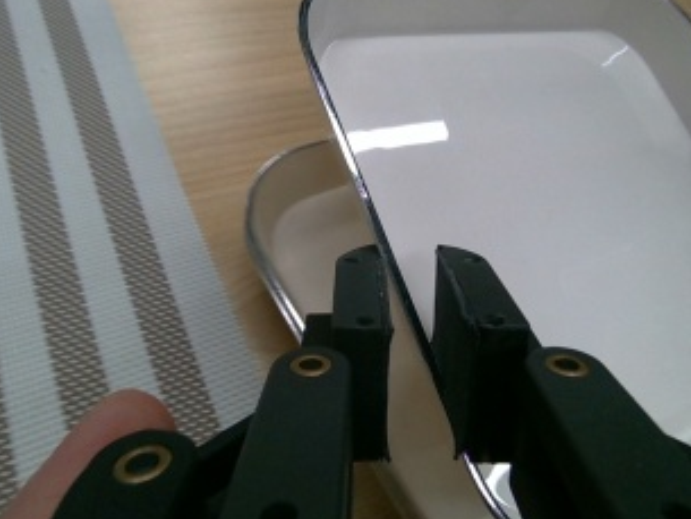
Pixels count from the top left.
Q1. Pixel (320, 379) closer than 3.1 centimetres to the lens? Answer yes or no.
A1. No

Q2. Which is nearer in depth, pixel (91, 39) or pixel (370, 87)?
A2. Going with pixel (370, 87).

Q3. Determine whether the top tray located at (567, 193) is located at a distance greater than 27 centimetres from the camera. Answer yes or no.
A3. No

